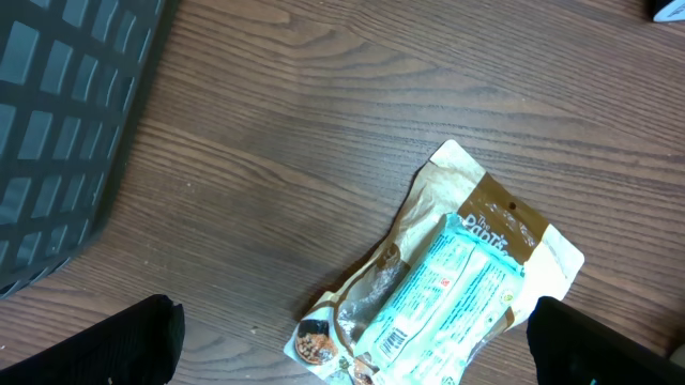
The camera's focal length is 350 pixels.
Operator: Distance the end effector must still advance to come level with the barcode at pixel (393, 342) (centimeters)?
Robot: ~11.0 cm
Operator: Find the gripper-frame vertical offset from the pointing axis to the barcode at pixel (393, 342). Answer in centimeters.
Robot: 13.9 cm down
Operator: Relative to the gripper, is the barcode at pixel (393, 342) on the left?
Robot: No
